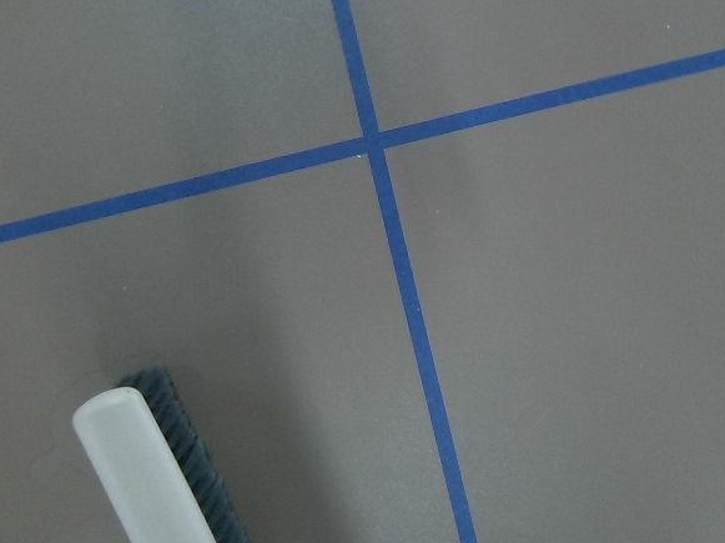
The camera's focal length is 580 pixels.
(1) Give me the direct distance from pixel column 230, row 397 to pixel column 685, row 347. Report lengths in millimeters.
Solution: 276 millimeters
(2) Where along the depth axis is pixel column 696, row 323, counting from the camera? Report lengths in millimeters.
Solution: 345 millimeters
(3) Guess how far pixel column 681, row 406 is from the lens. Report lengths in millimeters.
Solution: 346 millimeters
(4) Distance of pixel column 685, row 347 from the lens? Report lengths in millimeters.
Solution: 345 millimeters
